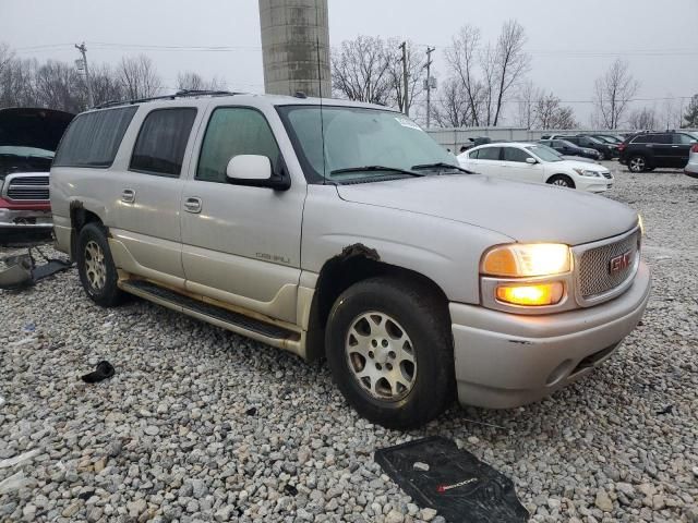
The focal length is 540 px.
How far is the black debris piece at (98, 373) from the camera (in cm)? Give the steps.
Opposite edges: (85, 383), (110, 363)
Real size ≈ 21.6 cm
Size in pixels = sqrt((110 - 85)^2 + (383 - 363)^2) = 32 px
Distance = focal length * real size / size in pixels = 540 * 21.6 / 32 = 364.5 cm
